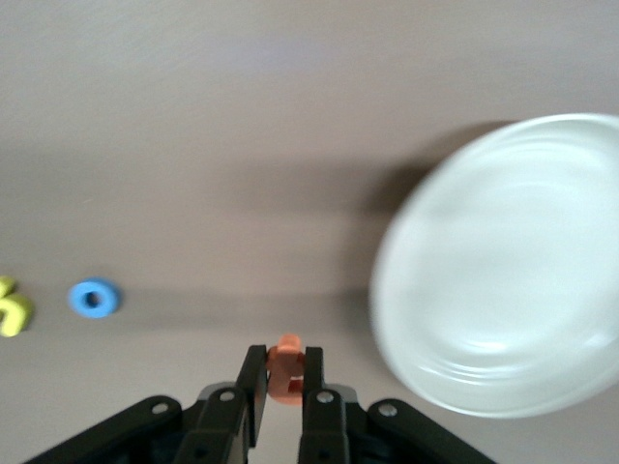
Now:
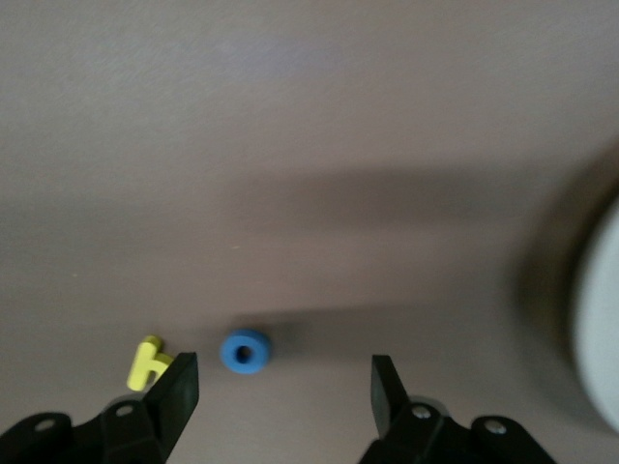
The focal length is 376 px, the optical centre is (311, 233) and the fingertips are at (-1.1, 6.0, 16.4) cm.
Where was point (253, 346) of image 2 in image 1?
[104, 295]
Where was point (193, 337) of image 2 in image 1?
[47, 279]
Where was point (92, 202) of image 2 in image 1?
out of view
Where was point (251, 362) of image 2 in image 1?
[98, 309]
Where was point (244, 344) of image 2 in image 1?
[95, 291]
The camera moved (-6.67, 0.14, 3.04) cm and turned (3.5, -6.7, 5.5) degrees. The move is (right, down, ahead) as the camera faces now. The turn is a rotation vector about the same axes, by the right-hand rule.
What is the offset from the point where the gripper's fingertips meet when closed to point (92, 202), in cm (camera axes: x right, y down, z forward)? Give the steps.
Match in image 1: out of view, so can't triangulate
Estimated depth ≈ 19.1 cm
Right of the camera ≈ -11.3 cm
Down from the camera ≈ -1.6 cm
From the fingertips = (right, down, depth) - fingertips = (-11.3, -1.6, 19.1) - (-1.1, 6.0, 16.4) = (-10.2, -7.6, 2.7) cm
Between the fingers? no
